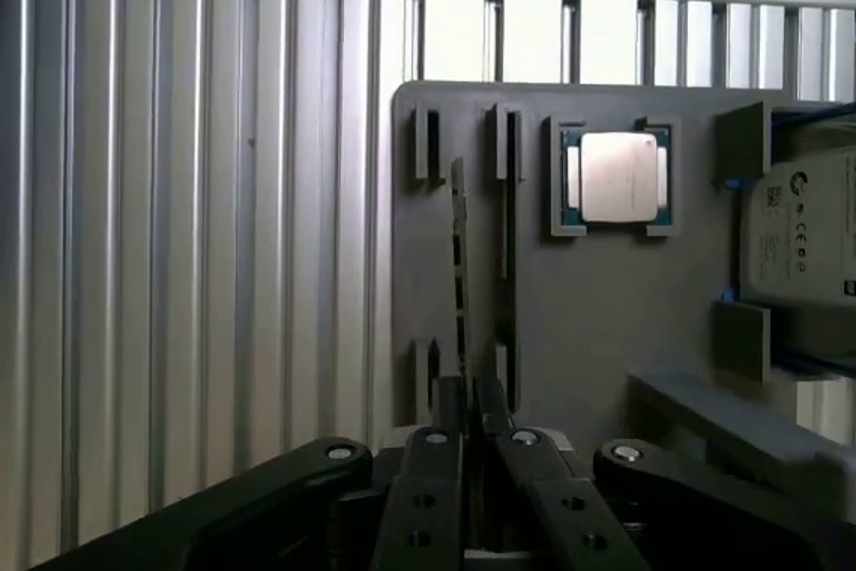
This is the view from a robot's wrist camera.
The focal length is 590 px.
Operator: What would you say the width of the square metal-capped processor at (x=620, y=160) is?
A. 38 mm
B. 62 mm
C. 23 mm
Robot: A. 38 mm
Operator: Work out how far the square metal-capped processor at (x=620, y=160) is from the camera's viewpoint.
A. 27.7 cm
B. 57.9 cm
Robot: A. 27.7 cm
